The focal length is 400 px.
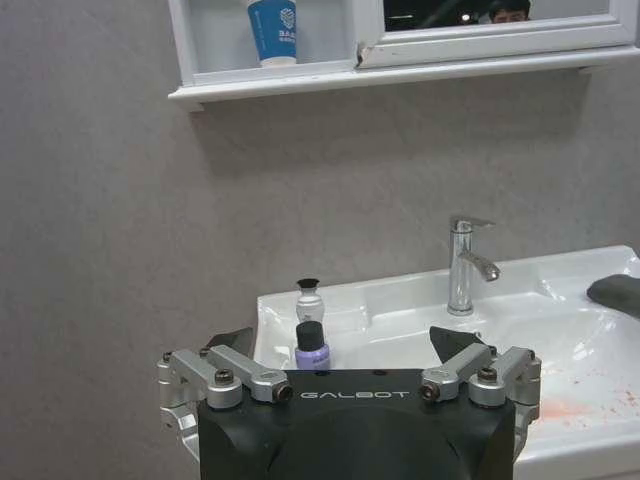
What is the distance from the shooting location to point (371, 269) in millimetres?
819

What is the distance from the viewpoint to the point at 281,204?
30.37 inches

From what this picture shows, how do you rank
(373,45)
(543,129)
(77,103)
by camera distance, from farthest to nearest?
(543,129) → (77,103) → (373,45)

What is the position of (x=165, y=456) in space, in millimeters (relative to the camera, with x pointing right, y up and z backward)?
(-345, -466, -862)

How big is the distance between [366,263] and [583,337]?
1.405ft

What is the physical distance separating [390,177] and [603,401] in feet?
1.756

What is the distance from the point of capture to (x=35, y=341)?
77.8cm

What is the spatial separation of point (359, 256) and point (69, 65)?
633 millimetres

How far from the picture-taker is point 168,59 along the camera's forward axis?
2.289ft

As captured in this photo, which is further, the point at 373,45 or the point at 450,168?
the point at 450,168

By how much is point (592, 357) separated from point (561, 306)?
105 millimetres

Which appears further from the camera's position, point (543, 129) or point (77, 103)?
point (543, 129)

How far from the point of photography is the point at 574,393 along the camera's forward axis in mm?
679

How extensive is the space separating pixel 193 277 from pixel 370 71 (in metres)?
0.503

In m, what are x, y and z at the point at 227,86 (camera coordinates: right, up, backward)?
(-0.146, 0.245, -0.605)

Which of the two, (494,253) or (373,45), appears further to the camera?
(494,253)

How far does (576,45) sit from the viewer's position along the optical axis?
65.5 cm

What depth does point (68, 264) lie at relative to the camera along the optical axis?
75.4cm

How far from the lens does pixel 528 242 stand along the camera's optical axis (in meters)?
0.845

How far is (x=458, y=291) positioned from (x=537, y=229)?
245mm

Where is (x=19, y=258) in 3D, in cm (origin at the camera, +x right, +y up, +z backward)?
(-57.5, -2.5, -74.2)

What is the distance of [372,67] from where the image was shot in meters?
0.629

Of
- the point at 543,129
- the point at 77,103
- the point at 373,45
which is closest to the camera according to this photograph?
the point at 373,45
